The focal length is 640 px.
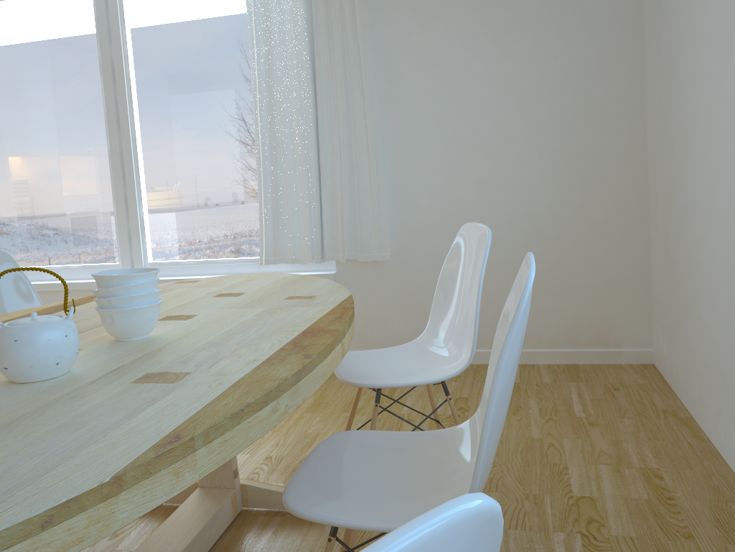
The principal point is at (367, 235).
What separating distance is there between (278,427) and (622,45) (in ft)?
8.27

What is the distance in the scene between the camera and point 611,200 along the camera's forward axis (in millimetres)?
3325

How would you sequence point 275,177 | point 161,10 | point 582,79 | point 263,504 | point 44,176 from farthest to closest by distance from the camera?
point 44,176 > point 161,10 > point 275,177 > point 582,79 > point 263,504

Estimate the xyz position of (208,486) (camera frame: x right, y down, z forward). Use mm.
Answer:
(-520, 821, 2079)

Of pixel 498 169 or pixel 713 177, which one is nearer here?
pixel 713 177

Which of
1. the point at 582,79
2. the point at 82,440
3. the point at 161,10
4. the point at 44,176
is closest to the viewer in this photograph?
the point at 82,440

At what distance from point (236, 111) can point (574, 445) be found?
2622 mm

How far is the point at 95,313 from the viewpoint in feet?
6.06

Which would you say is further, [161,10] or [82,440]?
[161,10]

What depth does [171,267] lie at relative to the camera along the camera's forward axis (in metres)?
3.99

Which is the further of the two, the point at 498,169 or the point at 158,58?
the point at 158,58

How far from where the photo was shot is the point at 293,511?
44.8 inches

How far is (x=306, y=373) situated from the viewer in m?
1.18

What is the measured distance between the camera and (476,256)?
6.60 ft

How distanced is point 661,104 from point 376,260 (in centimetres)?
162

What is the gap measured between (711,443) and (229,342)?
6.38 ft

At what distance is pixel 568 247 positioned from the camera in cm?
340

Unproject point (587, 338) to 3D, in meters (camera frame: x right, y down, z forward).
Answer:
(1.18, 0.55, 3.42)

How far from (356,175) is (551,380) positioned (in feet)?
4.90

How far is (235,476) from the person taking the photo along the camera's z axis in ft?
6.76

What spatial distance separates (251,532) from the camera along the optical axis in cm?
196

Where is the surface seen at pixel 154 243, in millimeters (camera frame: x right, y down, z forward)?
(-1354, 47, 4041)

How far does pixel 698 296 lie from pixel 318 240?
6.29 feet
